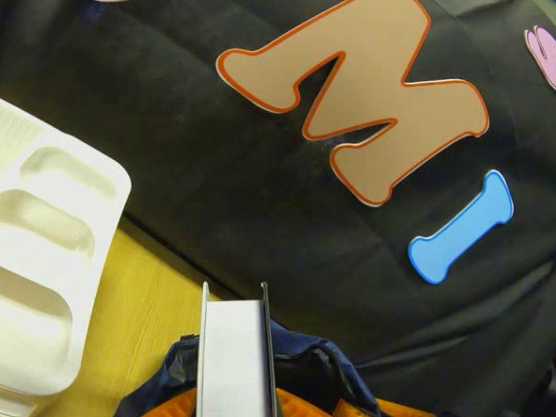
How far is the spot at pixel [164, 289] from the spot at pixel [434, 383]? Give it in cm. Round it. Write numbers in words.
Seventy-eight centimetres
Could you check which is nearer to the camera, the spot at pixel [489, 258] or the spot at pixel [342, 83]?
The spot at pixel [342, 83]
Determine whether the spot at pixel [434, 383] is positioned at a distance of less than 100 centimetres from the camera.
Yes
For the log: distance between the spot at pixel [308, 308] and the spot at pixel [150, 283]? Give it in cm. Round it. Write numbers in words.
Thirty-four centimetres
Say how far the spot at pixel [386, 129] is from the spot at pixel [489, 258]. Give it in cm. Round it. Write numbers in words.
Forty-six centimetres
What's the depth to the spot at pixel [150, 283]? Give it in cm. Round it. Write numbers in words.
Forty-two centimetres
